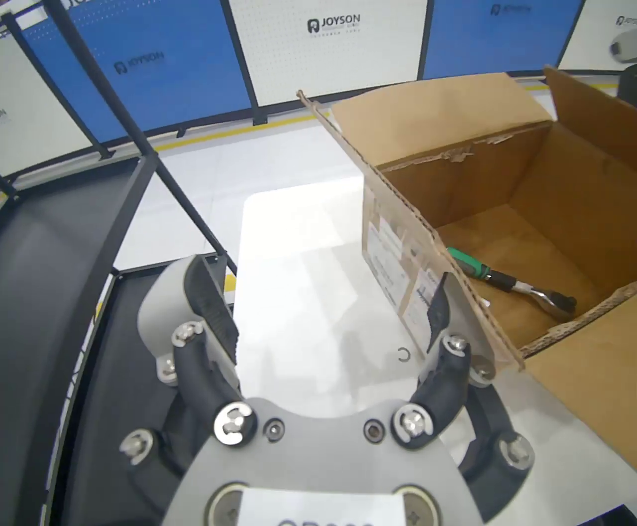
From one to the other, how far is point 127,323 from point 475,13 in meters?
2.987

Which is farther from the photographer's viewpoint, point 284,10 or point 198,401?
point 284,10

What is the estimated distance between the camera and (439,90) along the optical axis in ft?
1.074

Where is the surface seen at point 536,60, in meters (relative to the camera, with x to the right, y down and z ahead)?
(2.031, -1.938, 1.998)

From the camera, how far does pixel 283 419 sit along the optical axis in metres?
0.062

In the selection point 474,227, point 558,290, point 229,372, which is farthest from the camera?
point 474,227

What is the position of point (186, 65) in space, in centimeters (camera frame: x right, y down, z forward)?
(-105.6, -152.1, 172.3)

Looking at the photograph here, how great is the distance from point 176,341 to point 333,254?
0.348m

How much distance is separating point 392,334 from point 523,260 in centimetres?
24.9

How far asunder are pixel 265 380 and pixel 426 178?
0.346 meters

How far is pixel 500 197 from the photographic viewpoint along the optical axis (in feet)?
1.362

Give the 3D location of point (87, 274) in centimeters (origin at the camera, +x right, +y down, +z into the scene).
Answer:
(-31.7, 1.5, 30.2)

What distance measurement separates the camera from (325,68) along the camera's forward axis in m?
1.908

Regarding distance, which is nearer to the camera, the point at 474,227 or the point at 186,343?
the point at 186,343

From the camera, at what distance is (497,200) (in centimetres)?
41.8

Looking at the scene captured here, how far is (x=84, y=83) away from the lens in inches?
63.92

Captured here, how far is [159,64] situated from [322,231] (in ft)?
7.456

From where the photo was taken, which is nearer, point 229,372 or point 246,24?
point 229,372

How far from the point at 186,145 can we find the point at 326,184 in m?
2.119

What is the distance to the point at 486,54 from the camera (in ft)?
6.379

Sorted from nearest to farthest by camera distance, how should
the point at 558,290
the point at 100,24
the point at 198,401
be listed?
the point at 198,401
the point at 558,290
the point at 100,24

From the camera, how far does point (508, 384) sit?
27.5 centimetres

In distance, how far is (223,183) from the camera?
5.446 feet
